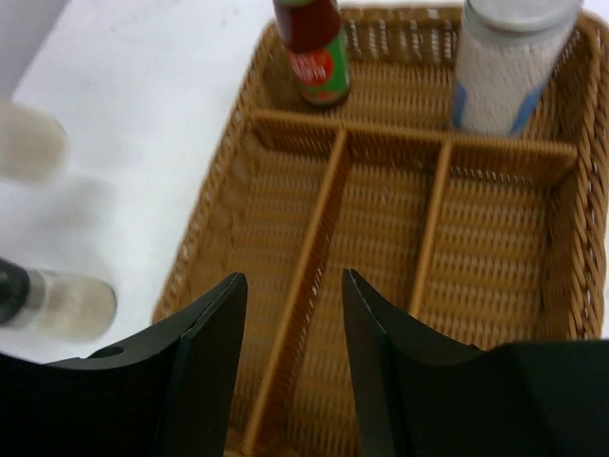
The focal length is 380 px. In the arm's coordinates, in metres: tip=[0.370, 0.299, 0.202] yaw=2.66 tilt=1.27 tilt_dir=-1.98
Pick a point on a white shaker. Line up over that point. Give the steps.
White shaker: pixel (512, 40)
Where the gripper would land: (352, 334)
Gap right in the image ≈ 0.114 m
Gap up in the image ≈ 0.130 m
Image right, in the arm's axes = (cos(yaw), sin(yaw)) = (cos(2.66), sin(2.66)) = (-0.886, 0.463)
Image up, in the arm's axes = (-sin(yaw), cos(yaw)) = (-0.463, -0.886)
Move = gap right · image right + gap up · image up = 0.114 · (-0.886, 0.463) + 0.130 · (-0.463, -0.886) = (-0.161, -0.062) m
Target = tip + move = (0.370, 0.299) + (-0.161, -0.062) = (0.209, 0.237) m
Length of the move = √((-0.161)² + (-0.062)²) = 0.173 m
Lined up before moving (within 0.02 m)? 0.173 ≥ 0.02, so no
